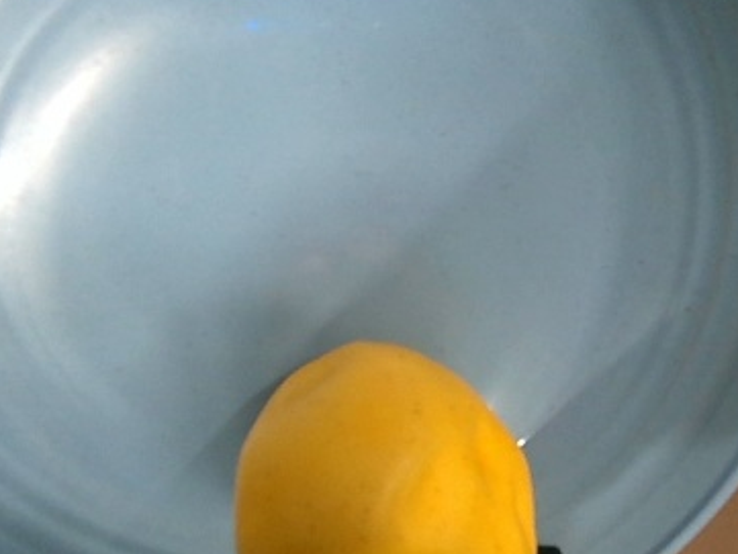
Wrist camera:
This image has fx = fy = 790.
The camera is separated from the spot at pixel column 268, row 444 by 13.2 centimetres.
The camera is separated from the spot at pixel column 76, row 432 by 16.3 centimetres.
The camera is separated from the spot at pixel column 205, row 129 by 14.5 centimetres.
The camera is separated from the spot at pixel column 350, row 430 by 12.6 centimetres.
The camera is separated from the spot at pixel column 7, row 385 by 15.8 centimetres.
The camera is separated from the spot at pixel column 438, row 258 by 15.8 centimetres.
